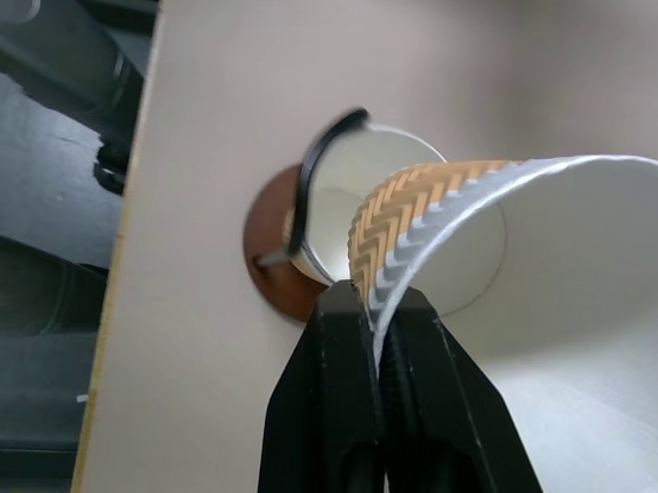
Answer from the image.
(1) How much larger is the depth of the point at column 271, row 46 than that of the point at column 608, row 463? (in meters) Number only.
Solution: 0.226
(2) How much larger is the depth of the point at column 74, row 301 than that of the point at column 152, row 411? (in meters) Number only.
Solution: 0.217
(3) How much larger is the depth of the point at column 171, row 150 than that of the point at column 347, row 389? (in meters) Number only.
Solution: 0.239
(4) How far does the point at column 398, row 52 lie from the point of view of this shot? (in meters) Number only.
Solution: 0.340
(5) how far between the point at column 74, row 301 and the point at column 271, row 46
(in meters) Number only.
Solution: 0.361
